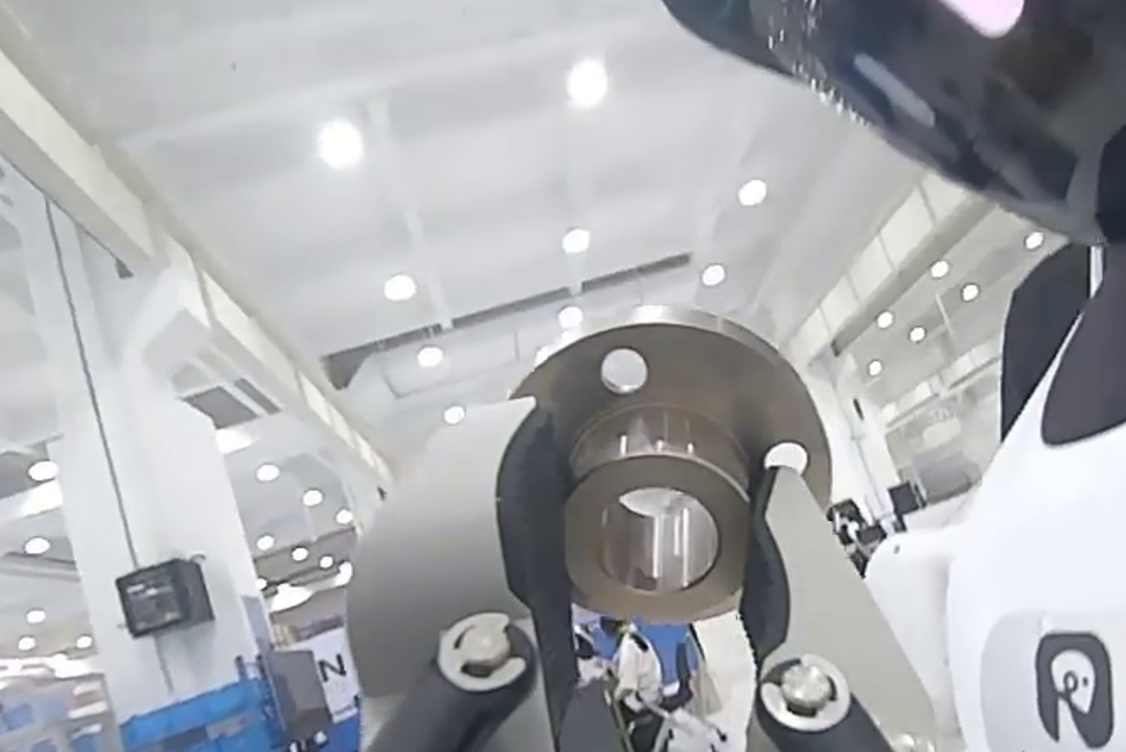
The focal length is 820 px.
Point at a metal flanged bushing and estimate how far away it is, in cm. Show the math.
Pixel: (665, 408)
Opposite edges: (641, 313), (726, 608)
Apparent size = sqrt((726 - 641)^2 + (608 - 313)^2) = 307 px
Real size: about 5.4 cm
Depth = focal length * real size / apparent size = 820 * 5.4 / 307 = 14.4 cm
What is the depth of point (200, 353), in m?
6.595
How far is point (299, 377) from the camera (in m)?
7.877
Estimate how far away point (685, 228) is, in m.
8.514
